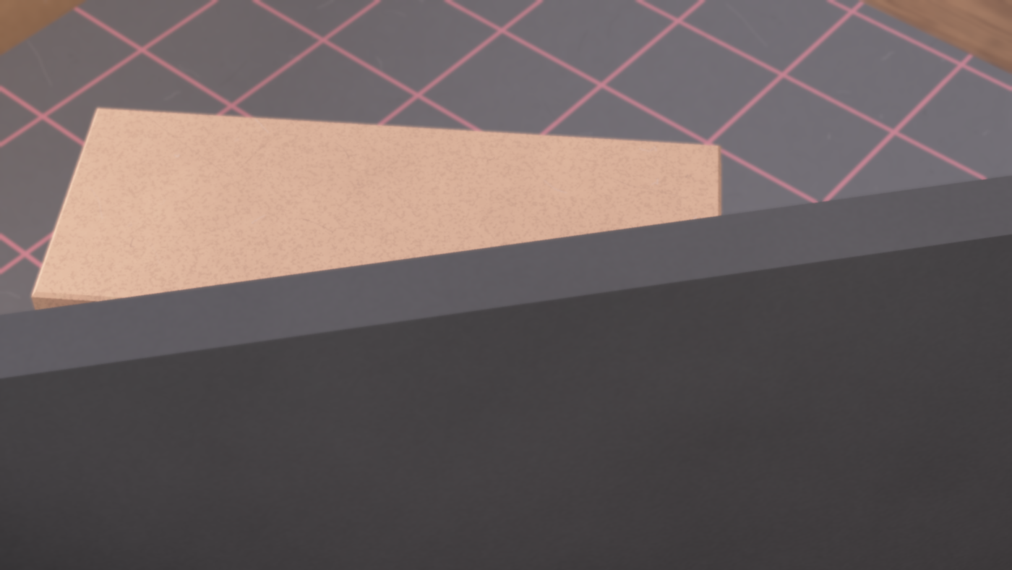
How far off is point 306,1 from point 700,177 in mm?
223

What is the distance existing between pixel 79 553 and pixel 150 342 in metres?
0.037

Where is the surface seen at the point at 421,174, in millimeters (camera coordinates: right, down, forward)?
(-19, -25, 387)

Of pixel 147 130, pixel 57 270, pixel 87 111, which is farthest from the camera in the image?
pixel 87 111

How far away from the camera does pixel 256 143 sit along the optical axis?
393 mm

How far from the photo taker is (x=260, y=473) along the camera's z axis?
0.203 m

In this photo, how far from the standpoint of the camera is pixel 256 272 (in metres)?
0.367

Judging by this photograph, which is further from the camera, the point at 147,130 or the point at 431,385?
the point at 147,130

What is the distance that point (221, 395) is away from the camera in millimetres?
191

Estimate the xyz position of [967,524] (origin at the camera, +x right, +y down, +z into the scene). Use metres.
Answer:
(0.065, 0.034, 0.243)

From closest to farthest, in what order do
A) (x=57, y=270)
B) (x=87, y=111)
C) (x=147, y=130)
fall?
(x=57, y=270), (x=147, y=130), (x=87, y=111)

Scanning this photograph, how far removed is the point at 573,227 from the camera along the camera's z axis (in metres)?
0.376

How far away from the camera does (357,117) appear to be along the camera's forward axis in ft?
1.745

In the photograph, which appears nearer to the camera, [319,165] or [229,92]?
[319,165]

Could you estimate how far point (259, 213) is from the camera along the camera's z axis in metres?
0.378

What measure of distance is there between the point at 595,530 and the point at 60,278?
178mm

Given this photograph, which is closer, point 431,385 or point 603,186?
point 431,385

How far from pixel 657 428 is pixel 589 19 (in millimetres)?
367

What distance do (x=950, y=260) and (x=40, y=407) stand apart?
10.3cm

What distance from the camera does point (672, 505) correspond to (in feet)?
0.739

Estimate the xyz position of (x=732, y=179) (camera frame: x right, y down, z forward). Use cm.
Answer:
(6.7, -3.1, 51.5)

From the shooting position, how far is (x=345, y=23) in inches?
22.10

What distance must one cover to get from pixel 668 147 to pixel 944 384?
183mm
